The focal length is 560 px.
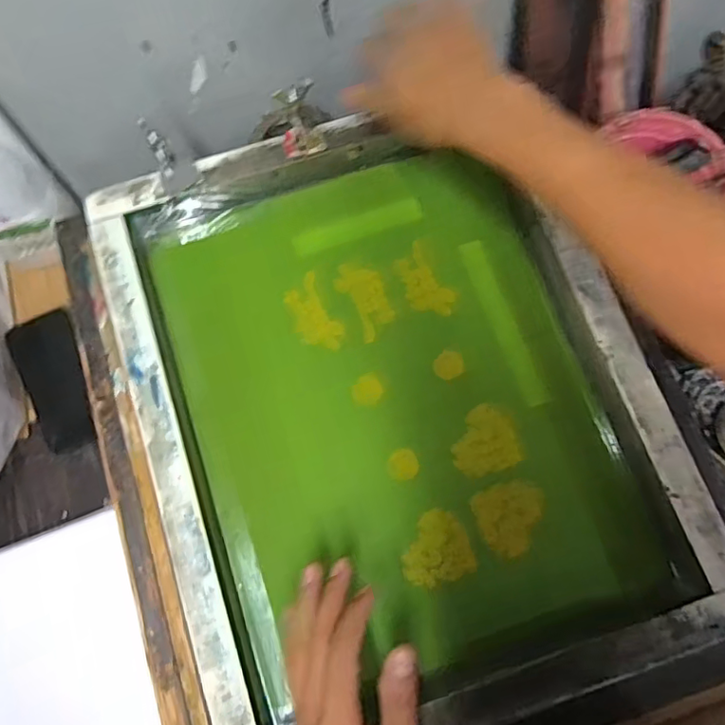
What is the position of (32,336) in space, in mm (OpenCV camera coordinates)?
(-382, -30, 643)

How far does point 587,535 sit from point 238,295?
0.370 m

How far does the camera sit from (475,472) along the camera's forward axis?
19.25 inches

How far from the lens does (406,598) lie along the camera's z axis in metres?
0.458

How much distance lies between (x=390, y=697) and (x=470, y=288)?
0.339 metres

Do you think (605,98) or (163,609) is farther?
(605,98)

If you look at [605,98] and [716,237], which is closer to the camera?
[716,237]

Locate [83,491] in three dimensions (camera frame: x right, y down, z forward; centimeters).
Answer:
(-32.8, 15.1, 65.0)

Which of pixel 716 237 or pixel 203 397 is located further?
pixel 203 397

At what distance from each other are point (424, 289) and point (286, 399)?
0.161 m

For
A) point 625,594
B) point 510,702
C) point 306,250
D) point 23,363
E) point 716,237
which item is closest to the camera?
point 716,237

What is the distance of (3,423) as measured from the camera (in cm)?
59.6

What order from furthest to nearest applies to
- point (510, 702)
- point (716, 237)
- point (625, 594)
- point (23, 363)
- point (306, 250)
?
point (23, 363), point (306, 250), point (625, 594), point (510, 702), point (716, 237)

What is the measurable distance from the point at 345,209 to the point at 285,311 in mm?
120

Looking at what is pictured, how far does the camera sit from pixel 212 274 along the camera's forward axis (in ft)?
1.740

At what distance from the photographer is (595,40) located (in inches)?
24.36

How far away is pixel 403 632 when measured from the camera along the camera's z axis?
17.71 inches

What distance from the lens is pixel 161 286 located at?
51.9 cm

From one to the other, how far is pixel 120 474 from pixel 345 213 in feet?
1.037

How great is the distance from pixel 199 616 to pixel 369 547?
5.60 inches

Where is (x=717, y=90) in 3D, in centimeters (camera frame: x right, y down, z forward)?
(39.3, -30.1, 63.7)

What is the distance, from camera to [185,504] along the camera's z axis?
1.428 ft

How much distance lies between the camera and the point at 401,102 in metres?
0.426
